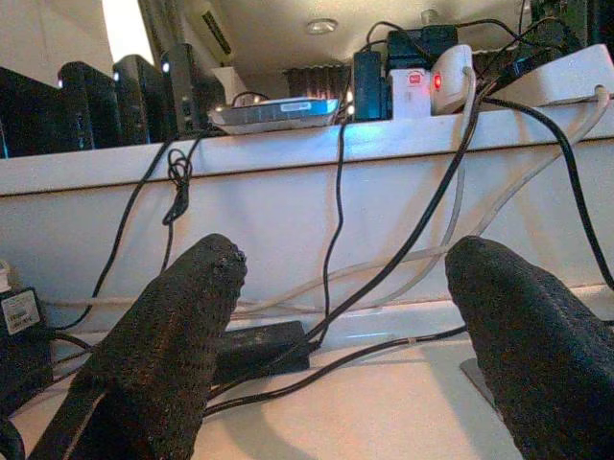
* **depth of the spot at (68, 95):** 44 cm
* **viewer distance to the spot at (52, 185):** 40 cm
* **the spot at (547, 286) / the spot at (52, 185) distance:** 45 cm
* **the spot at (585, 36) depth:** 49 cm
